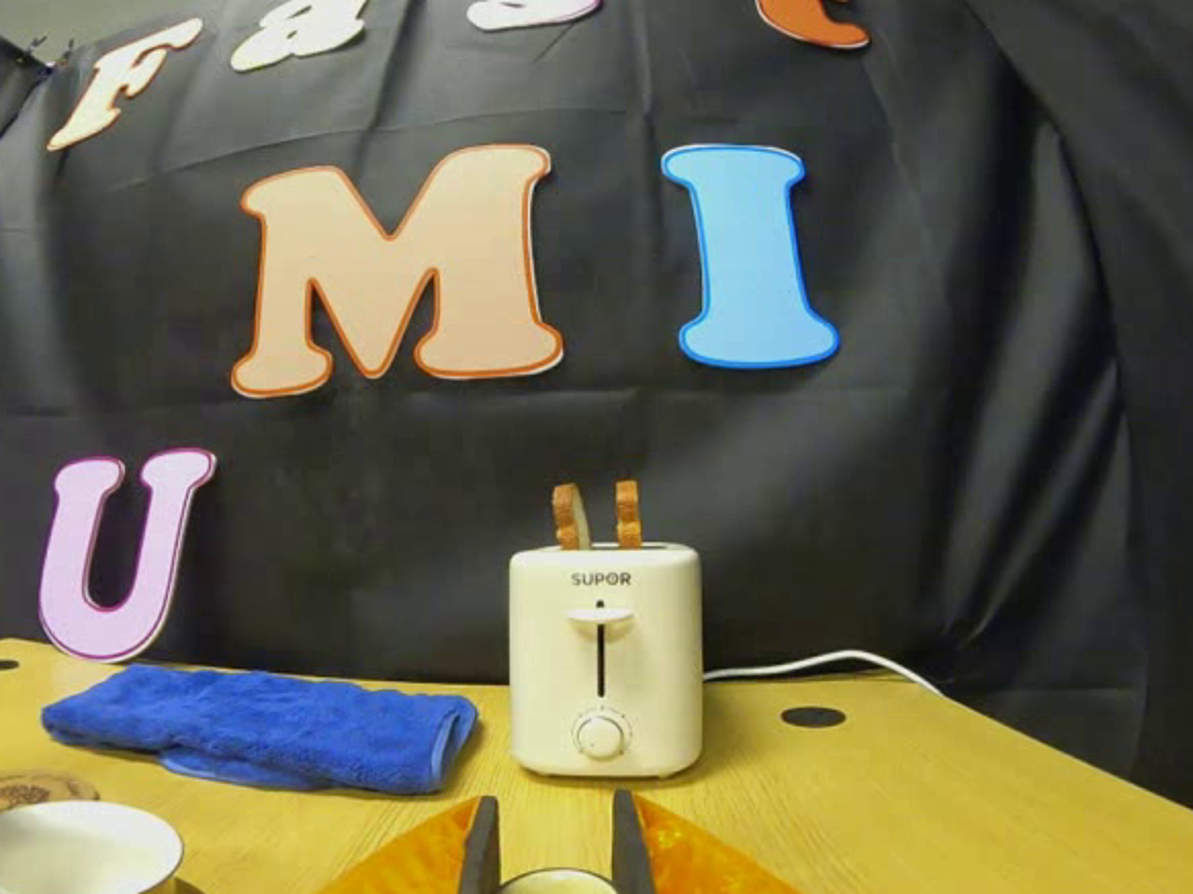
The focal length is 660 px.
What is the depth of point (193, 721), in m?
0.422
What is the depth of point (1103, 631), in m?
0.601
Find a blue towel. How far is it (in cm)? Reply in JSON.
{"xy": [264, 731], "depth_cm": 42.0}
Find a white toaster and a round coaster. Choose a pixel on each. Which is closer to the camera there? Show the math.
White toaster: at (602, 602), depth ≈ 41.3 cm
Round coaster: at (37, 786), depth ≈ 29.7 cm
Depths: 29.7 < 41.3
Closer: round coaster
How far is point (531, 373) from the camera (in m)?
0.701
